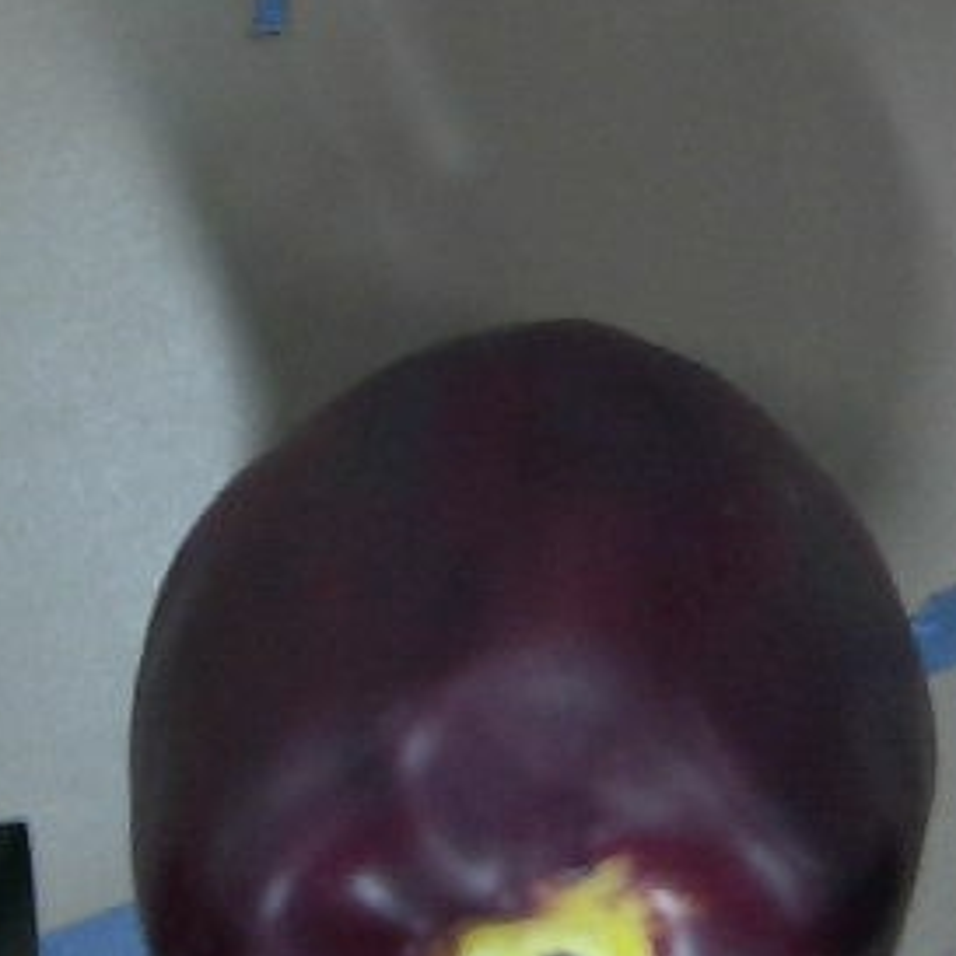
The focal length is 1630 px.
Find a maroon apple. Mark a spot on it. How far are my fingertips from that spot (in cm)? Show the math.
Where the fingertips would meet: pixel (519, 849), depth ≈ 16.0 cm
Maroon apple: pixel (537, 744), depth ≈ 12.2 cm
Ahead = object depth - fingertip depth = 12.2 - 16.0 = -3.8 cm
Right of the fingertips ≈ -0.1 cm
Down from the fingertips ≈ -2.2 cm
Straight-line distance = √(ahead² + right² + down²) = √((-3.8)² + (-0.1)² + (-2.2)²) = 4.4 cm
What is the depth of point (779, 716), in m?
0.127
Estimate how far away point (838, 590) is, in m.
0.143
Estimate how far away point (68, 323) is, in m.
0.192
